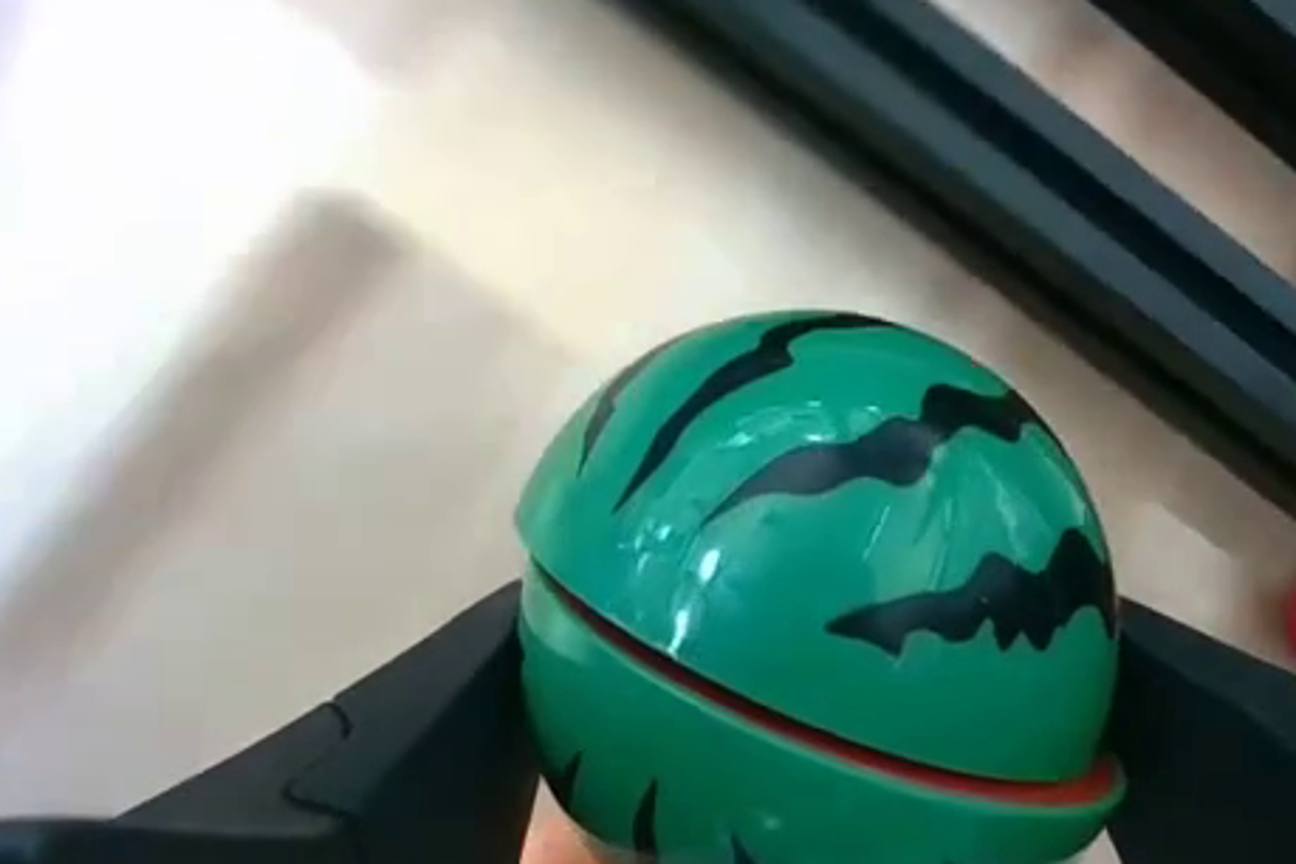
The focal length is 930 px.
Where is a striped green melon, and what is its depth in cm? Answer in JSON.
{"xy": [817, 642], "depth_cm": 7.1}
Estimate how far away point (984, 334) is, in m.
0.150
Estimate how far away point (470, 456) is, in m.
0.132
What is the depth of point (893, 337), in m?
0.085
